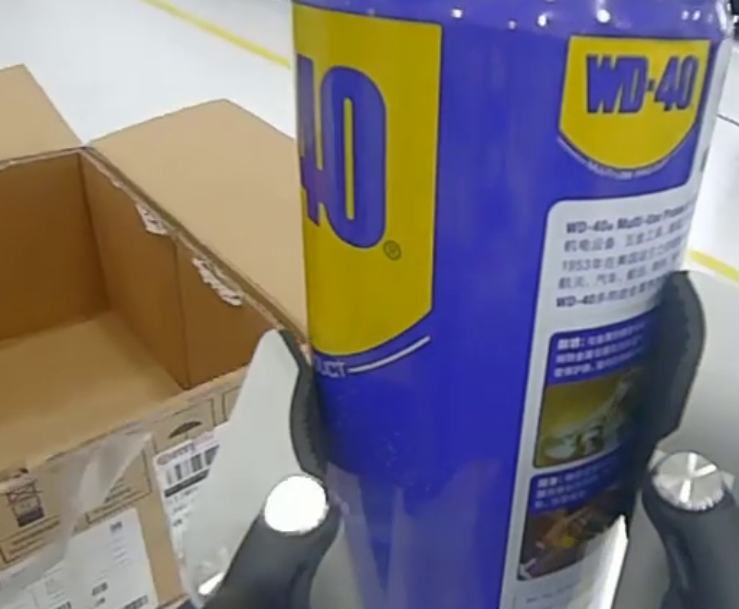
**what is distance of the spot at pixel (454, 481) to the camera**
About 0.103 meters.

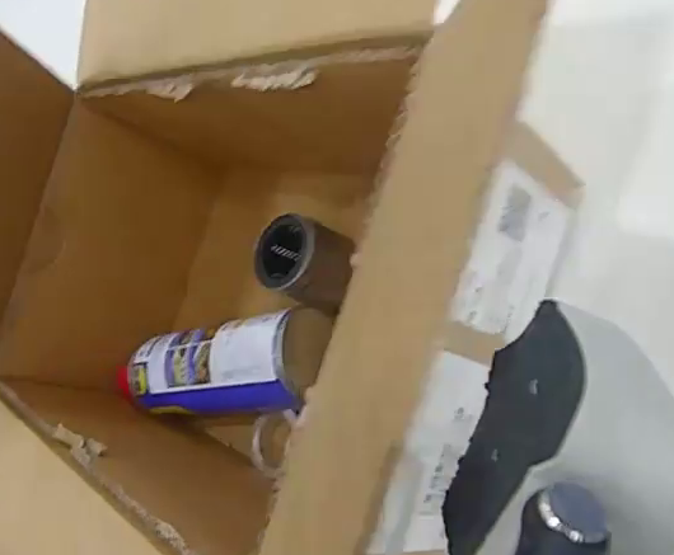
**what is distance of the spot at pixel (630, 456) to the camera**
About 0.084 meters.

